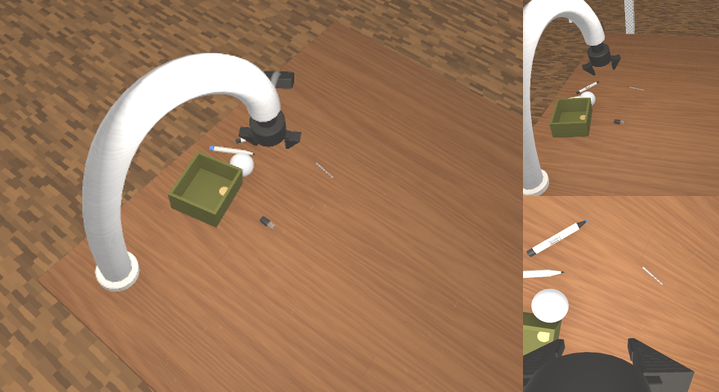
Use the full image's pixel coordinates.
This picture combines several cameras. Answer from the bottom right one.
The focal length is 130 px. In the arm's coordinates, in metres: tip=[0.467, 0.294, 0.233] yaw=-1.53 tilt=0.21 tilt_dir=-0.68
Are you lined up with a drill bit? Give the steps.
Drill bit: pixel (651, 275)
Where the gripper would land: (591, 308)
Error right in the picture ≈ 0.128 m
Error up in the picture ≈ 0.069 m
Picture right, in the arm's axes = (cos(yaw), sin(yaw)) = (cos(-1.53), sin(-1.53)) = (0.041, -0.999)
Picture up, in the arm's axes = (-sin(yaw), cos(yaw)) = (0.999, 0.041)
Move = error right × picture right + error up × picture up = 0.128 × (0.041, -0.999) + 0.069 × (0.999, 0.041) = (0.074, -0.125) m
Goal = tip + move = (0.467, 0.294) + (0.074, -0.125) = (0.541, 0.169) m
Distance to move = √(0.074² + (-0.125)²) = 0.145 m
Lined up (within 0.02 m)? 0.145 ≥ 0.02, so no
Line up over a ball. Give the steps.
Ball: pixel (550, 305)
Where the gripper would land: (591, 308)
Error right in the picture ≈ -0.065 m
Error up in the picture ≈ 0.022 m
Picture right, in the arm's axes = (cos(yaw), sin(yaw)) = (cos(-1.53), sin(-1.53)) = (0.041, -0.999)
Picture up, in the arm's axes = (-sin(yaw), cos(yaw)) = (0.999, 0.041)
Move = error right × picture right + error up × picture up = -0.065 × (0.041, -0.999) + 0.022 × (0.999, 0.041) = (0.019, 0.066) m
Goal = tip + move = (0.467, 0.294) + (0.019, 0.066) = (0.486, 0.360) m
Distance to move = √(0.019² + 0.066²) = 0.069 m
Lined up before moving (within 0.02 m)? 0.069 ≥ 0.02, so no
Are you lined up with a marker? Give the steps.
Marker: pixel (524, 274)
Where the gripper would land: (591, 308)
Error right in the picture ≈ -0.115 m
Error up in the picture ≈ 0.071 m
Picture right, in the arm's axes = (cos(yaw), sin(yaw)) = (cos(-1.53), sin(-1.53)) = (0.041, -0.999)
Picture up, in the arm's axes = (-sin(yaw), cos(yaw)) = (0.999, 0.041)
Move = error right × picture right + error up × picture up = -0.115 × (0.041, -0.999) + 0.071 × (0.999, 0.041) = (0.066, 0.118) m
Goal = tip + move = (0.467, 0.294) + (0.066, 0.118) = (0.533, 0.412) m
Distance to move = √(0.066² + 0.118²) = 0.135 m
Lined up (within 0.02 m)? 0.135 ≥ 0.02, so no
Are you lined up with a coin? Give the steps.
Coin: pixel (543, 336)
Where the gripper would land: (591, 308)
Error right in the picture ≈ -0.099 m
Error up in the picture ≈ -0.053 m
Picture right, in the arm's axes = (cos(yaw), sin(yaw)) = (cos(-1.53), sin(-1.53)) = (0.041, -0.999)
Picture up, in the arm's axes = (-sin(yaw), cos(yaw)) = (0.999, 0.041)
Move = error right × picture right + error up × picture up = -0.099 × (0.041, -0.999) + (-0.053) × (0.999, 0.041) = (-0.057, 0.097) m
Goal = tip + move = (0.467, 0.294) + (-0.057, 0.097) = (0.410, 0.391) m
Distance to move = √((-0.057)² + 0.097²) = 0.113 m
Lined up (within 0.02 m)? 0.113 ≥ 0.02, so no
